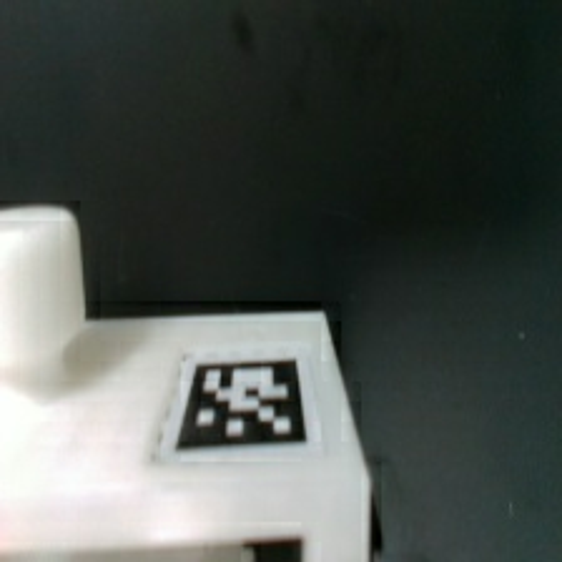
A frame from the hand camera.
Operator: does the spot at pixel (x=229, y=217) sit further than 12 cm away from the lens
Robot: no
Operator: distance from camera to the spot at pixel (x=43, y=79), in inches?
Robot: 3.6 in
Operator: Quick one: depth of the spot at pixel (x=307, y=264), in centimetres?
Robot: 9.9 cm
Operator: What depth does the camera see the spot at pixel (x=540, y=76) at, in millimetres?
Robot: 95 mm
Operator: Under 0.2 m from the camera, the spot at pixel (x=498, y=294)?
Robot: yes
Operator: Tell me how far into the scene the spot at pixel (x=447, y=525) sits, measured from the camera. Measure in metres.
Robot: 0.111 m
